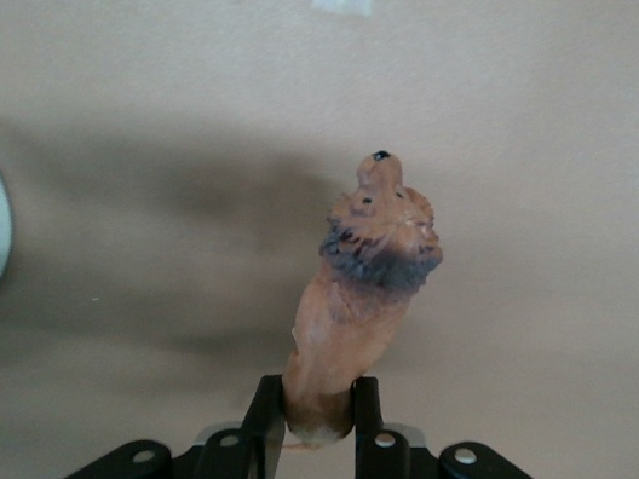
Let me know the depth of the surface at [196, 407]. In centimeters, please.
Around 23.9 centimeters.
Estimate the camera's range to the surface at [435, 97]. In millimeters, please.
Around 203 millimeters.
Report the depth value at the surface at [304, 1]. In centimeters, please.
Around 18.8 centimeters.
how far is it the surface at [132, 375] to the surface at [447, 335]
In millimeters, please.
Around 156 millimeters.
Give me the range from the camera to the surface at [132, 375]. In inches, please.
Around 9.1 inches.
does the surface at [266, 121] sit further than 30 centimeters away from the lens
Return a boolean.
False
